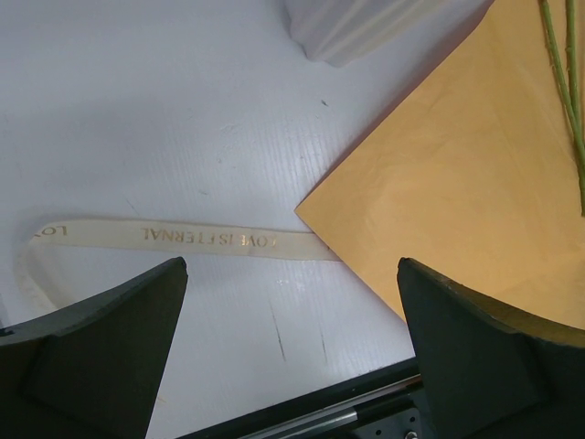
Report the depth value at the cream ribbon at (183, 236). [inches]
11.9 inches
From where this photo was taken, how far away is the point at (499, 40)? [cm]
33.4 centimeters
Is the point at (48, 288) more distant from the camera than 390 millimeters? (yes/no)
no
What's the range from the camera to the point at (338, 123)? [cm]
31.7 centimeters
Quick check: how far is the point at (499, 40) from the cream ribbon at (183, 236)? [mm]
342 millimeters
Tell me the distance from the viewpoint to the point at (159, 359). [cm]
12.0 centimeters
